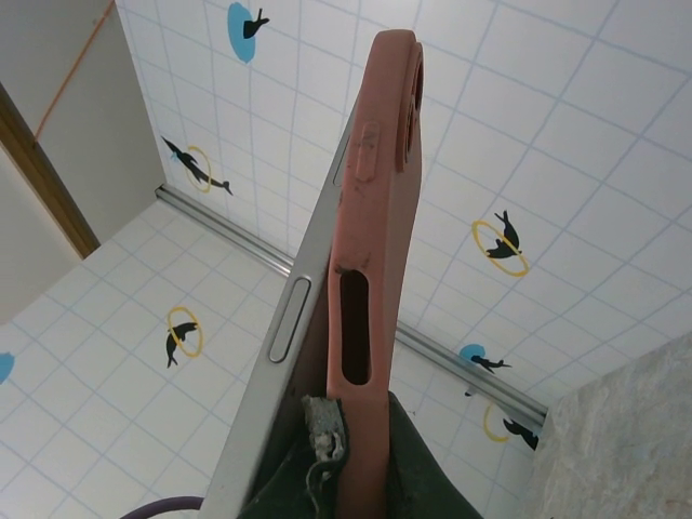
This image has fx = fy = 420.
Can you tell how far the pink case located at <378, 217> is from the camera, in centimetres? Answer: Roughly 8.7 cm.
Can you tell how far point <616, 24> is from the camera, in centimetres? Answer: Roughly 35.4 cm.
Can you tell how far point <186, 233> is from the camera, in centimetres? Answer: Roughly 94.8 cm.
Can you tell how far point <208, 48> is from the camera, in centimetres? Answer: Roughly 62.4 cm.
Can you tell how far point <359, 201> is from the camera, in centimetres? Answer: Roughly 8.8 cm.
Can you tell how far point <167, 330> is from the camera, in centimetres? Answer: Roughly 82.5 cm.
